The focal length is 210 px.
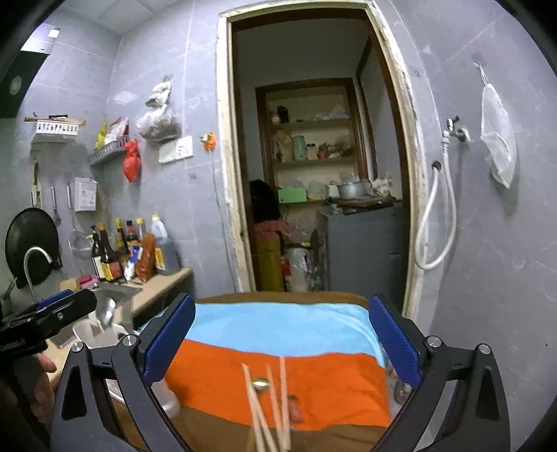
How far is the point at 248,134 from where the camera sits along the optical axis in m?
1.91

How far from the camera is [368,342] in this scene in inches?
14.01

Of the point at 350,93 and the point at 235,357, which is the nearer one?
the point at 235,357

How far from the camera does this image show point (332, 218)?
1096 mm

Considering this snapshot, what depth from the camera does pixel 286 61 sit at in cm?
163.6

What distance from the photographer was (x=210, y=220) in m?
0.82

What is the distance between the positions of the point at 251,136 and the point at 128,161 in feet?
4.56

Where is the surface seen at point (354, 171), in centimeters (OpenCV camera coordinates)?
(72.7, -61.1, 193.3)

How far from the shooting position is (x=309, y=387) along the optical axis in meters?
0.27

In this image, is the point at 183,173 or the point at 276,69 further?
the point at 276,69

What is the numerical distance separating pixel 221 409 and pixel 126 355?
0.904 feet

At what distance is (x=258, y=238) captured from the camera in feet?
5.67

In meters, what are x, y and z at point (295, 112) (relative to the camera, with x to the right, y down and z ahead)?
(0.158, -1.231, 1.916)

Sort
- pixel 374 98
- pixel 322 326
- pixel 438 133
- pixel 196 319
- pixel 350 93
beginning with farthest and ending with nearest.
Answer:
pixel 350 93, pixel 374 98, pixel 438 133, pixel 196 319, pixel 322 326

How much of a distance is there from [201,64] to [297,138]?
1.37 metres

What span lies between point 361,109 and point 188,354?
7.022ft

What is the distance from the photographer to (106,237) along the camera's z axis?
70.9cm

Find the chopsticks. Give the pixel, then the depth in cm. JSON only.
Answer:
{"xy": [276, 407], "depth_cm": 22.8}
